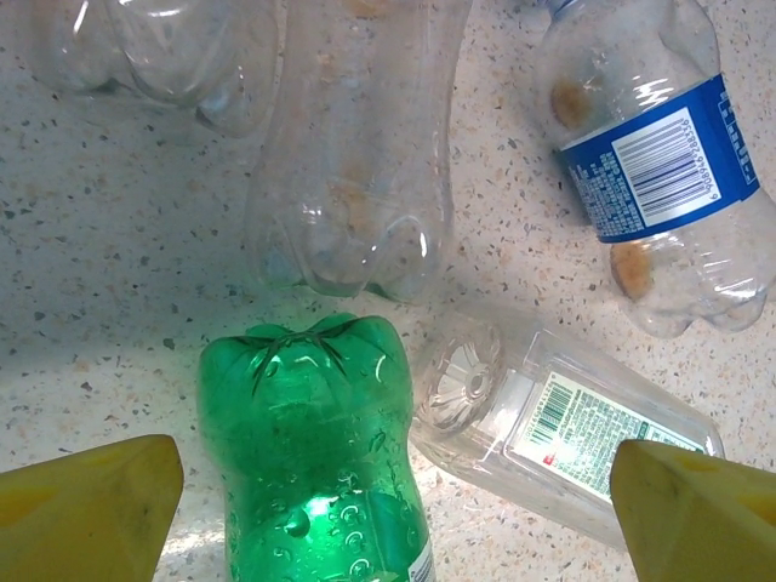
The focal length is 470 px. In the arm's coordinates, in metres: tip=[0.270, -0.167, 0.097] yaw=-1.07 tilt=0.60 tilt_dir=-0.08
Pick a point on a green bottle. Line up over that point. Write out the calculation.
Green bottle: pixel (306, 411)
Where the gripper would land: (352, 423)
Offset right in the image ~ -0.011 m
Offset up in the image ~ 0.004 m
Image right, in the arm's axes = (cos(yaw), sin(yaw)) = (cos(-1.07), sin(-1.07)) = (0.480, -0.877)
Image up, in the arm's axes = (-sin(yaw), cos(yaw)) = (0.877, 0.480)
Move = offset right * image right + offset up * image up = -0.011 * (0.480, -0.877) + 0.004 * (0.877, 0.480) = (-0.002, 0.012) m
Target = tip + move = (0.270, -0.167) + (-0.002, 0.012) = (0.268, -0.155) m
Length of the move = sqrt((-0.002)**2 + 0.012**2) = 0.012 m
Already lined up (within 0.02 m)? 0.012 < 0.02, so yes
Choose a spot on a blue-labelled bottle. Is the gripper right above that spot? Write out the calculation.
Blue-labelled bottle: pixel (634, 109)
Where the gripper would land: (352, 423)
Offset right in the image ~ 0.098 m
Offset up in the image ~ 0.097 m
Image right, in the arm's axes = (cos(yaw), sin(yaw)) = (cos(-1.07), sin(-1.07)) = (0.480, -0.877)
Image up, in the arm's axes = (-sin(yaw), cos(yaw)) = (0.877, 0.480)
Move = offset right * image right + offset up * image up = 0.098 * (0.480, -0.877) + 0.097 * (0.877, 0.480) = (0.132, -0.039) m
Target = tip + move = (0.270, -0.167) + (0.132, -0.039) = (0.402, -0.206) m
Length of the move = sqrt(0.132**2 + (-0.039)**2) = 0.138 m
Lined up (within 0.02 m)? 0.138 >= 0.02, so no
